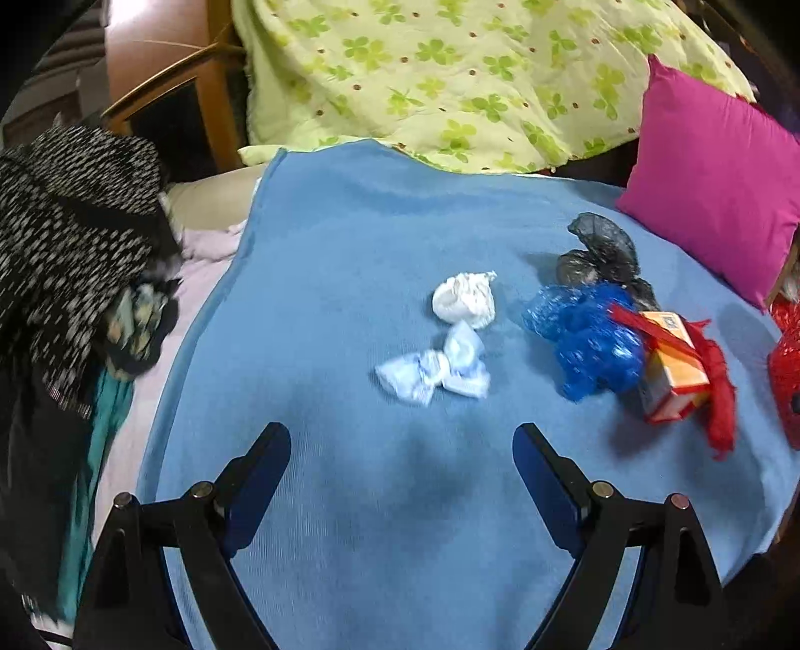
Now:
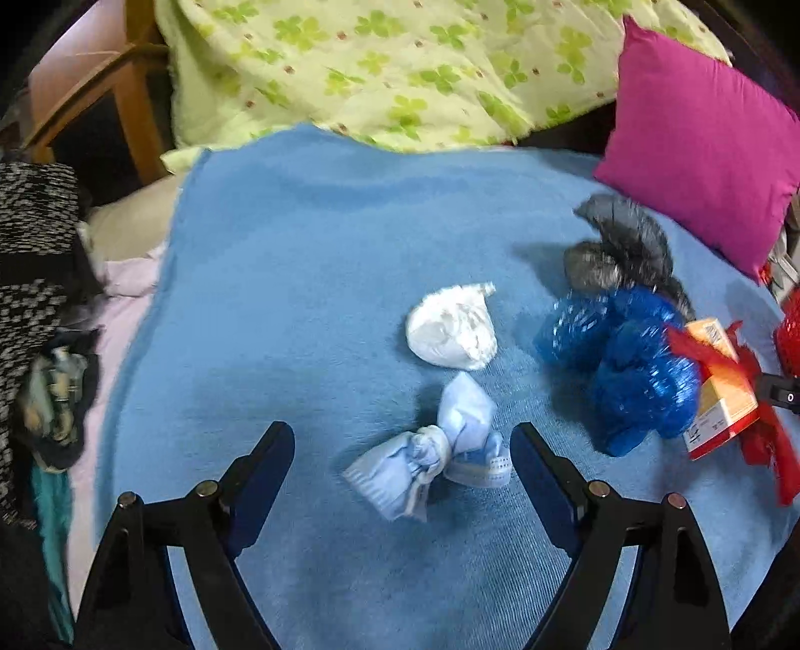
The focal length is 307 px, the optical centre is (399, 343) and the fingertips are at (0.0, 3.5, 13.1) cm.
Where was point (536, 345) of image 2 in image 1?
[523, 318]
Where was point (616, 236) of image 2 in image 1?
[596, 246]
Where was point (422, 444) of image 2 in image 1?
[430, 358]
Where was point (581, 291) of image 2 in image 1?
[564, 285]
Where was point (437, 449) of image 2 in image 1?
[440, 365]
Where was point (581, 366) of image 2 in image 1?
[555, 335]
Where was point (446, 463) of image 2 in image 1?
[444, 375]
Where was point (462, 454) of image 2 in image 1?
[456, 370]
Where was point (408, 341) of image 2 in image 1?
[432, 306]
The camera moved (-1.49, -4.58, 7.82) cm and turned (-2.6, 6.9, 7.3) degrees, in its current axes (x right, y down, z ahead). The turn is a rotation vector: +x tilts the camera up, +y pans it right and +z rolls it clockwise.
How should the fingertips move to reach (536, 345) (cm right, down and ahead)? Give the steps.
Match in image 1: (523, 318)
Lens distortion: small
Without the rotation = (523, 318) rotated by (2.6, -6.9, -7.3) degrees = (478, 292)
Parallax in x = 478 − 536 = -58 px
Pixels from centre = 478 − 399 = 79 px
Depth = (focal length × move right − pixels from centre × move ahead) ÷ parallax = (307 × (-1.49) − 79 × 7.82) ÷ (-58) = (-457.43 − 617.78) ÷ (-58) = -1075.21 ÷ (-58) = 18.5 cm
Right of the camera ≈ 8.9 cm
Down from the camera ≈ 0.1 cm
From the fingertips = (right, down, depth) − fingertips = (8.9, 0.1, 18.5) − (0.0, 3.5, 13.1) = (8.9, -3.4, 5.4) cm
Between the fingers? no
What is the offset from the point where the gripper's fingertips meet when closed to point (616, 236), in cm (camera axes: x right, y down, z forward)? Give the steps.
Match in image 1: (596, 246)
Lens distortion: too large to triangulate
Estimated depth ≈ 17.3 cm
Right of the camera ≈ 15.9 cm
Down from the camera ≈ -7.8 cm
From the fingertips = (right, down, depth) − fingertips = (15.9, -7.8, 17.3) − (0.0, 3.5, 13.1) = (15.9, -11.3, 4.2) cm
Between the fingers? no
